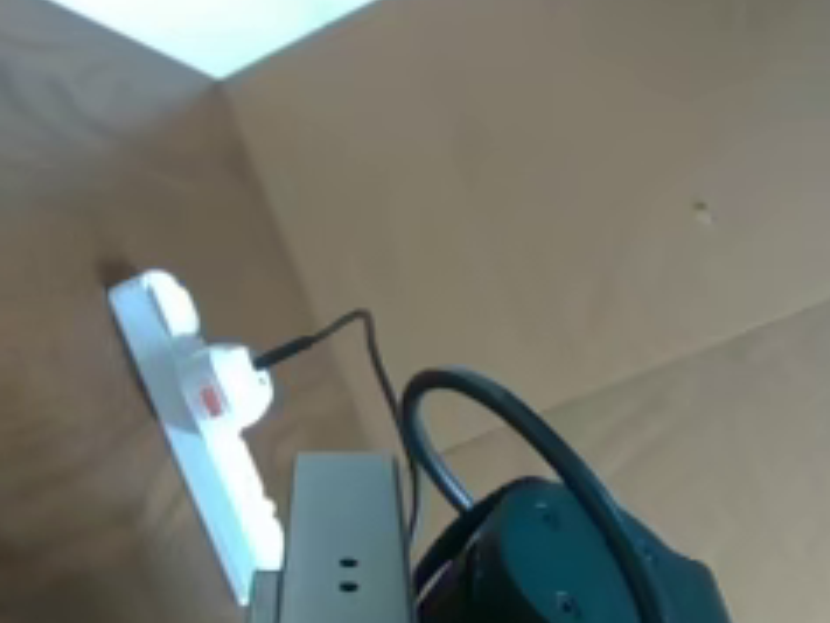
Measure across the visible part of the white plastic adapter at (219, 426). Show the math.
True size ≈ 6.0 cm
Edge pixels: (173, 447), (266, 406)
Apparent size = √((266 - 173)² + (447 - 406)²) = 102 px
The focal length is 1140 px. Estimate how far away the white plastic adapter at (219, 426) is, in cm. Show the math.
Distance = focal length · true size / apparent size = 1140 · 6.0 / 102 = 67.1 cm
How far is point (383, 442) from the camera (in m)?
1.105
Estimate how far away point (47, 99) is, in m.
0.701
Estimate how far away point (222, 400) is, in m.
0.651
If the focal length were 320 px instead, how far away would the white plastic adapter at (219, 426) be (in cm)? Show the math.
Distance = focal length · true size / apparent size = 320 · 6.0 / 102 = 18.8 cm
